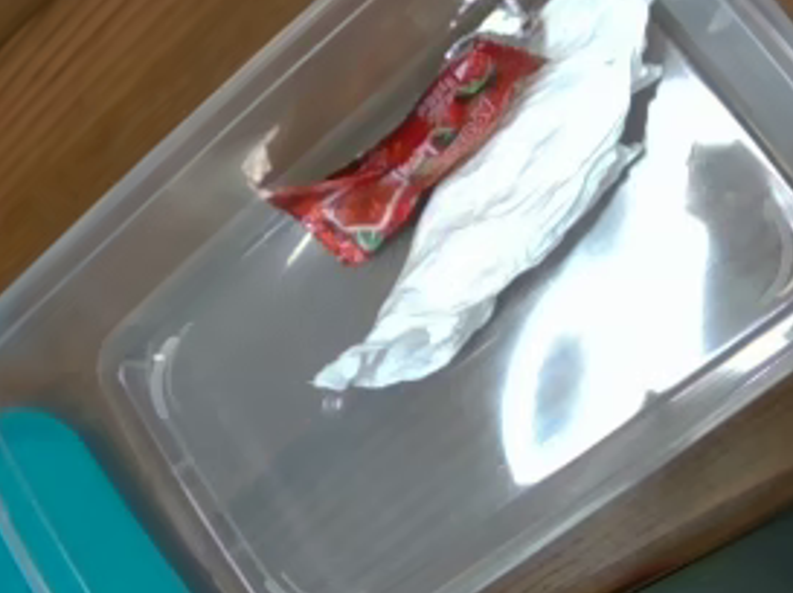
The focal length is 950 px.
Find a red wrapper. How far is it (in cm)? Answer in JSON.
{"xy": [350, 207], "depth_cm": 39.3}
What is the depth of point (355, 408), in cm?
42.0
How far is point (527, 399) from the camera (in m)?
0.398
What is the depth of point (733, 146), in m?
0.372
